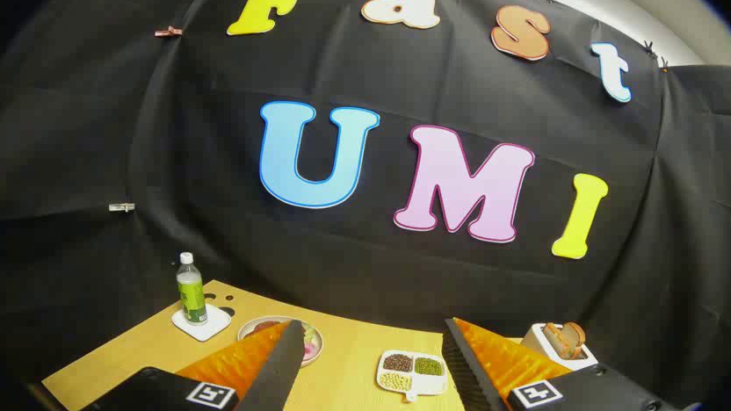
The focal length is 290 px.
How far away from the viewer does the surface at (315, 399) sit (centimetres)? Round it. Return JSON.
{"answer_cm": 43}
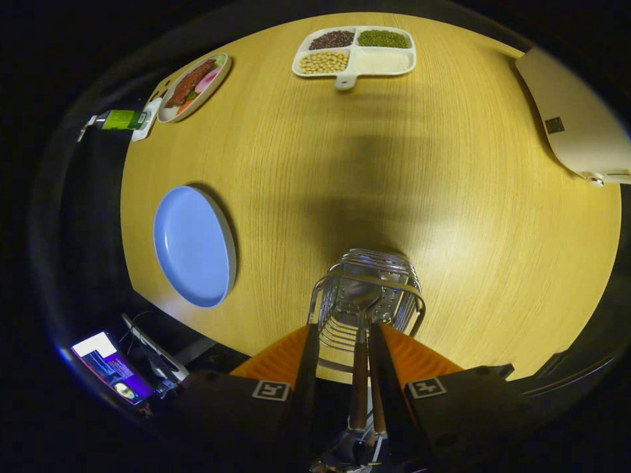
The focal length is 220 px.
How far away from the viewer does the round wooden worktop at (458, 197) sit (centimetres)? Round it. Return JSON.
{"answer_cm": 18}
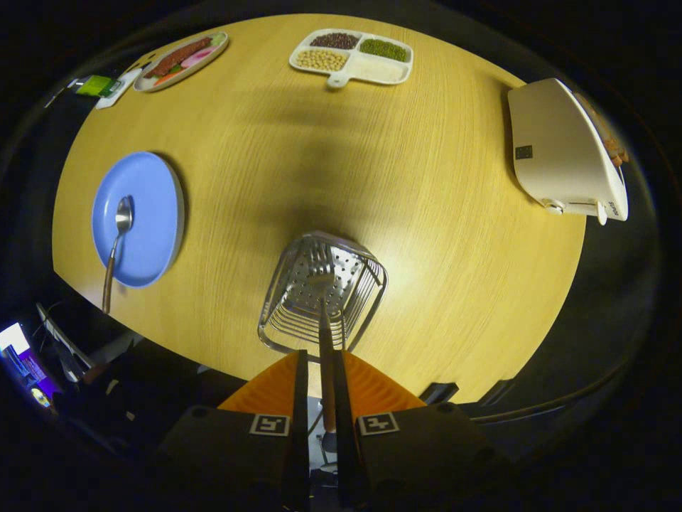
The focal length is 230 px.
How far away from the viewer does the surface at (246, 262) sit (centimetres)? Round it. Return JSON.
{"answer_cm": 25}
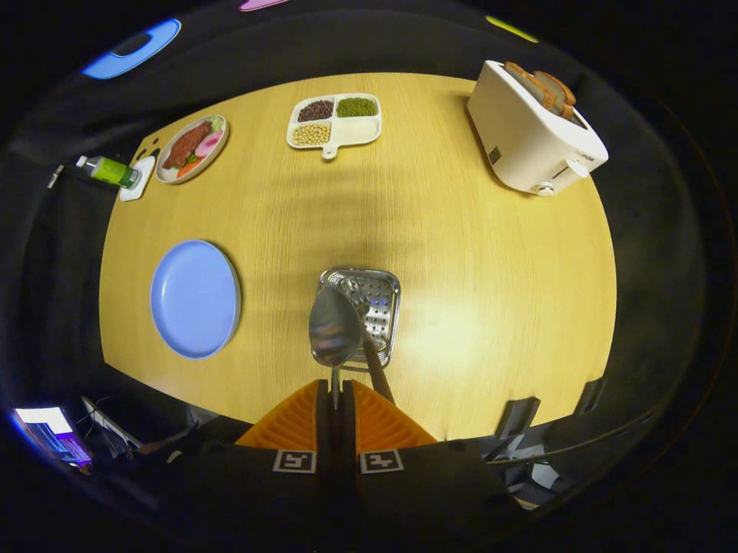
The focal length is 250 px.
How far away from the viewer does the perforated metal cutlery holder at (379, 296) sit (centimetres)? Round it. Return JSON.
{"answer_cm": 30}
